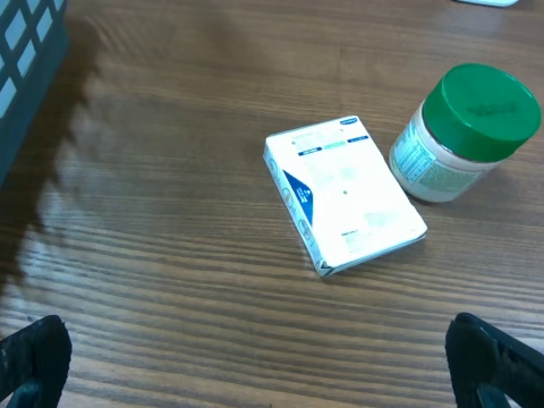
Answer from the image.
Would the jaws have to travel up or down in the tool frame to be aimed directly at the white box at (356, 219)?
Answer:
Move the gripper down.
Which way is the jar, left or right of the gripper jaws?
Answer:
Right, as far as I can tell.
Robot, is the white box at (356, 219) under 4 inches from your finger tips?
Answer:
no
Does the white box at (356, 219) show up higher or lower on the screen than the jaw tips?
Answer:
The white box at (356, 219) is higher in the shot.
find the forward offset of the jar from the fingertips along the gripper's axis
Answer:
5.9 inches from the fingertips.
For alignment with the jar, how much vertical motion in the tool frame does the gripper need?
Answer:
Roughly 0.9 inches up.
